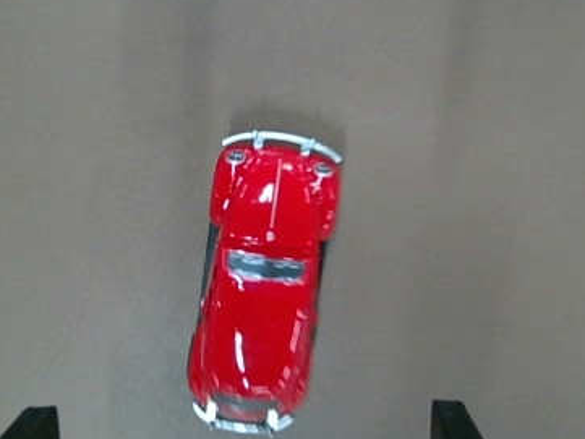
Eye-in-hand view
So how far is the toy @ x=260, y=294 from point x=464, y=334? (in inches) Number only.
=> 3.5
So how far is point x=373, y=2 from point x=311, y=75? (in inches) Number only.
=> 1.3
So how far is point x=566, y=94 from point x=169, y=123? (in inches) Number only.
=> 5.8
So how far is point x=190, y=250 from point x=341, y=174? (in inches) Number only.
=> 2.5
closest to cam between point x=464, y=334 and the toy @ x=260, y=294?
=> toy @ x=260, y=294
